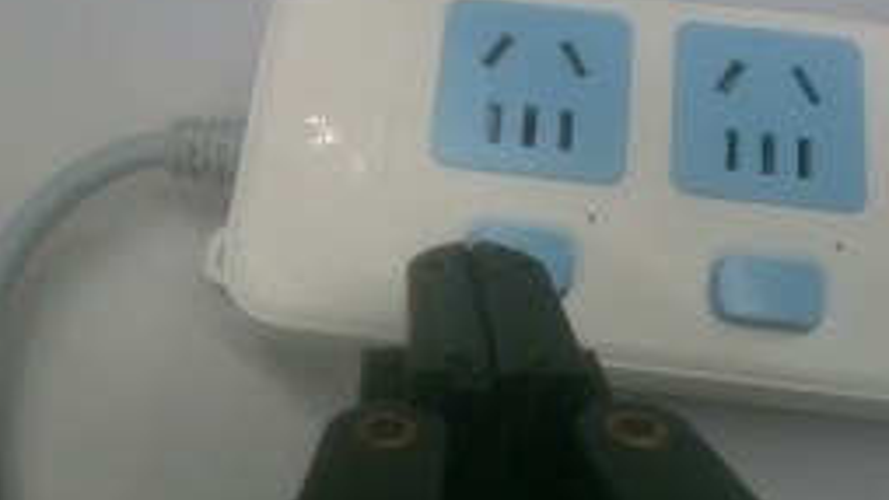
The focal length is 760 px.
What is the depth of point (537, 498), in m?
0.080
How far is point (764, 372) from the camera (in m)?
0.124
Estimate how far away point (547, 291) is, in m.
0.091
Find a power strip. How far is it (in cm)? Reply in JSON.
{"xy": [820, 208], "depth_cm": 13.0}
